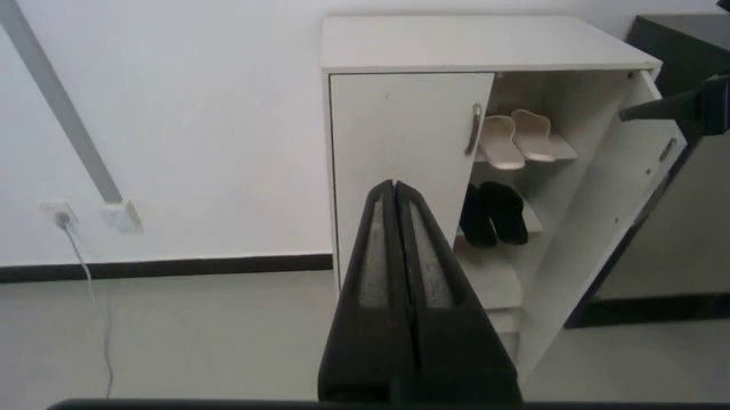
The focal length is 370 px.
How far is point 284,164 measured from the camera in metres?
1.046

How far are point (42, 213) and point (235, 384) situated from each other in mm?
758

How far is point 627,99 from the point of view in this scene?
67.6cm

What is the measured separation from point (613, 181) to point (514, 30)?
0.358 meters

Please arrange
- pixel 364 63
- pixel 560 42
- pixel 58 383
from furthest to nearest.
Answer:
pixel 58 383, pixel 560 42, pixel 364 63

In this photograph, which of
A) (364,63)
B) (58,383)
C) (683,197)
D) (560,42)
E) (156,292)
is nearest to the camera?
(364,63)

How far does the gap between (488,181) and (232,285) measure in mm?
901

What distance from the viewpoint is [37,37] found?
31.34 inches

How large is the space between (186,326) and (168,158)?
1.751 feet

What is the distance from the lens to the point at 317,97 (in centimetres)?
92.1

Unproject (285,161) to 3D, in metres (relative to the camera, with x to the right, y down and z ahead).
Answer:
(-0.218, -0.136, 1.038)

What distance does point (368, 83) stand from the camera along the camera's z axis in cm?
58.7

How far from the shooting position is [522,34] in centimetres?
71.8

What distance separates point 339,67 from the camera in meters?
0.562

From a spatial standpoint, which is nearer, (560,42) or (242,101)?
(560,42)

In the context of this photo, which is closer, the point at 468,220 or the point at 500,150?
the point at 500,150

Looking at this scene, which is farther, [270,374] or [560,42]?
[270,374]

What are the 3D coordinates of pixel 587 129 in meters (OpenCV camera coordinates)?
(0.477, -0.172, 0.792)

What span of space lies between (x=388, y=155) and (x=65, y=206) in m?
1.004

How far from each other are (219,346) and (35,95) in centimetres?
80.5

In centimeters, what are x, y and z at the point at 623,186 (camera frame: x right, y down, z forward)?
(49.0, -4.5, 70.2)

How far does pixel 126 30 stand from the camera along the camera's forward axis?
31.38 inches

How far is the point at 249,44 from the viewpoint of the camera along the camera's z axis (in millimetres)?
838
